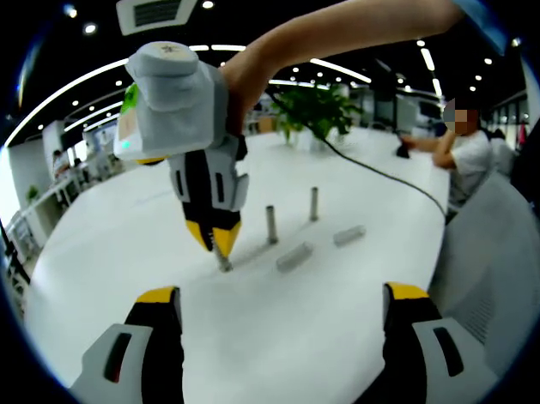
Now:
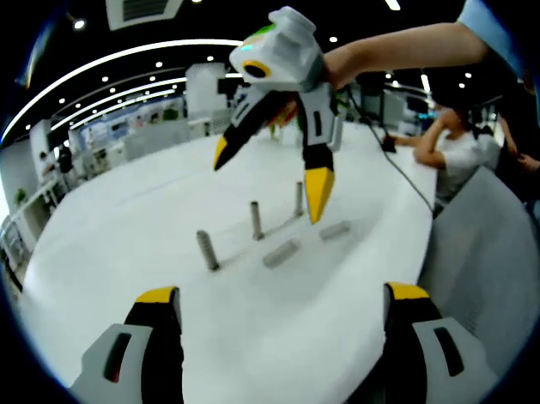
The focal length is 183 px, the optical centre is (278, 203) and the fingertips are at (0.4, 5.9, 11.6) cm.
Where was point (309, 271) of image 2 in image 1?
[321, 275]
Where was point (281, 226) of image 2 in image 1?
[295, 231]
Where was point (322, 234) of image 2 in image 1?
[336, 239]
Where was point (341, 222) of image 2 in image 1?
[355, 227]
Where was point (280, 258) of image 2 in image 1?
[293, 262]
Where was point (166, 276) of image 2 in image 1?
[174, 277]
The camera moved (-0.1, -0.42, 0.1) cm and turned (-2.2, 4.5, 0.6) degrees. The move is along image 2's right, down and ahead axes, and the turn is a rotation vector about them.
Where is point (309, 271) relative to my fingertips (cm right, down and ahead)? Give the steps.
In image 1: (321, 275)
Lens distortion: small
Without the rotation = (321, 275) rotated by (2.2, -4.5, -0.6) degrees = (306, 266)
Parallax in y = 266 - 271 = -5 px, too small to triangulate
Depth by eye ≈ 20.6 cm
Right of the camera ≈ 3.7 cm
Down from the camera ≈ 8.2 cm
From the fingertips = (right, down, depth) - fingertips = (3.7, 8.2, 20.6) - (0.4, 5.9, 11.6) = (3.3, 2.3, 9.0) cm
Is that point where the fingertips would close? no
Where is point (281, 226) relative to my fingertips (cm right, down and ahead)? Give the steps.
In image 1: (295, 231)
Lens distortion: small
Without the rotation = (295, 231) rotated by (2.2, -4.5, -0.6) degrees = (281, 224)
Parallax in y = 224 - 226 = -2 px, too small to triangulate
Depth by eye ≈ 28.1 cm
Right of the camera = (x - centre x) × depth / focal length = (281 - 278) × 28.1 / 183 = 0.5 cm
Down from the camera = (y - centre y) × depth / focal length = (226 - 203) × 28.1 / 183 = 3.5 cm
From the fingertips = (right, down, depth) - fingertips = (0.5, 3.5, 28.1) - (0.4, 5.9, 11.6) = (0.1, -2.4, 16.5) cm
Is that point where the fingertips would close? no
